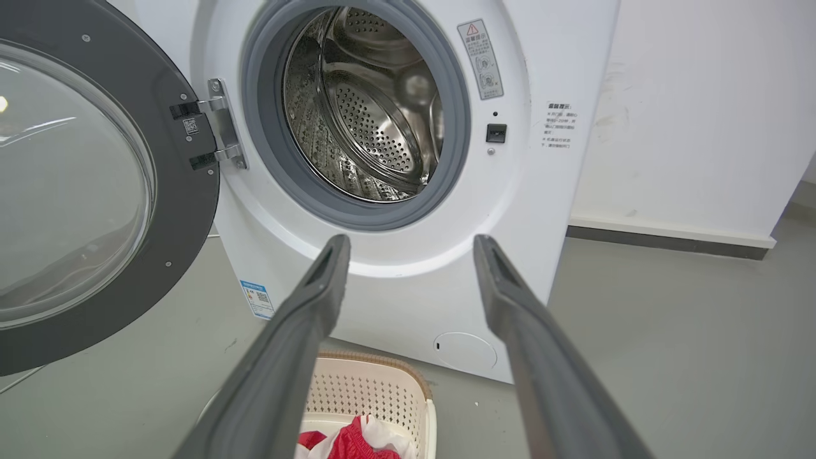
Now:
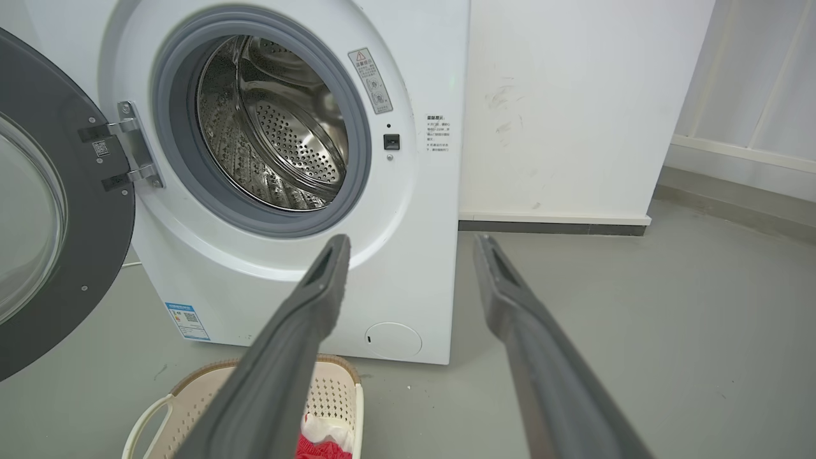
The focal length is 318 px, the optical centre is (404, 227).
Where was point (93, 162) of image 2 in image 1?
[183, 140]
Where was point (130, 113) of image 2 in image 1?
[219, 91]
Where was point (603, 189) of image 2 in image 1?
[720, 200]
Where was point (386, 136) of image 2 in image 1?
[490, 126]
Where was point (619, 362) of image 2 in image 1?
[728, 412]
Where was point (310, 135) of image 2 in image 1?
[387, 121]
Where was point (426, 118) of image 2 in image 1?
[547, 107]
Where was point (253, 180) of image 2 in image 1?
[328, 165]
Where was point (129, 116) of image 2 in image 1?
[218, 95]
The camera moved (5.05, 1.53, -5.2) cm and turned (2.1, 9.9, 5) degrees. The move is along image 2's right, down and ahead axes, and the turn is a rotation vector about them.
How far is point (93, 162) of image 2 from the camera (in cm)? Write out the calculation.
In image 1: (183, 140)
Lens distortion: too large to triangulate
Depth by eye ≈ 43.5 cm
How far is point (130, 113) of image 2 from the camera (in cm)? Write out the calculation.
In image 1: (219, 91)
Lens distortion: small
With the camera's turn undone = (219, 91) rotated by (-2.1, -9.9, -5) degrees = (127, 109)
Disparity in y = 109 - 113 = -4 px, too small to triangulate
Depth by eye ≈ 47.3 cm
